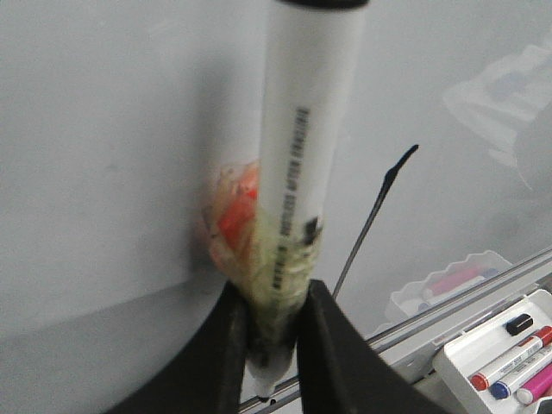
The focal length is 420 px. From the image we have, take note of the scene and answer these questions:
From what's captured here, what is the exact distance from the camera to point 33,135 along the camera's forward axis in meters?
0.075

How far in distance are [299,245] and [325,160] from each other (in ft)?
0.068

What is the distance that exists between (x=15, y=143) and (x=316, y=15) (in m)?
0.055

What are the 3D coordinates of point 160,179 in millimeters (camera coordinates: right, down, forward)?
(-26, -2, 97)

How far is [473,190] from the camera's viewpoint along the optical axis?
194mm

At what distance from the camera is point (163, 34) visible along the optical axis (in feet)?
0.250

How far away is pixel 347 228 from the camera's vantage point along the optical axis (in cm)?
15.5

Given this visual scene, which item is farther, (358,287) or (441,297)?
(441,297)

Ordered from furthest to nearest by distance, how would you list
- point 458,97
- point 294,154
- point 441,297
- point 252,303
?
1. point 441,297
2. point 458,97
3. point 252,303
4. point 294,154

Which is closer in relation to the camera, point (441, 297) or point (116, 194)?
point (116, 194)

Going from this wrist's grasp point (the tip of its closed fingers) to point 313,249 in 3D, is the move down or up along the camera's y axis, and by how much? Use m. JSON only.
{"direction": "up", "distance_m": 0.019}

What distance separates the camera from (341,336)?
85 millimetres

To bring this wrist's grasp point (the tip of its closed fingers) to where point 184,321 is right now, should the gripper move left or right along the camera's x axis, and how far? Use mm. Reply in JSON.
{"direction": "left", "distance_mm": 29}

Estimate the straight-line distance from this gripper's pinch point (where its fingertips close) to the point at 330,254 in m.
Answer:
0.049

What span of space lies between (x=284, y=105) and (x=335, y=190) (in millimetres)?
60

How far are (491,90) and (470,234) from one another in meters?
0.108

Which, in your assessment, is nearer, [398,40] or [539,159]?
[398,40]

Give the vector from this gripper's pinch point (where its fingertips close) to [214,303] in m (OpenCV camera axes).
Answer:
(-0.020, 0.005, 0.026)

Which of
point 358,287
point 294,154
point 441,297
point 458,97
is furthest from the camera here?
point 441,297

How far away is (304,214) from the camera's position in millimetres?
91

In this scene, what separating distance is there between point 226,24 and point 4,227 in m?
0.058

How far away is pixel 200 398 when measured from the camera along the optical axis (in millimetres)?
63

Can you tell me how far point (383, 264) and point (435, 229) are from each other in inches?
1.20

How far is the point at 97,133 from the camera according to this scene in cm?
8.1

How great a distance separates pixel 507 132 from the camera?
175mm

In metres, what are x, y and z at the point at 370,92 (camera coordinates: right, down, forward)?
(0.025, -0.026, 0.114)

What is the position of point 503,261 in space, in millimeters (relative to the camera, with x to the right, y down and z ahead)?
(163, 52, 309)
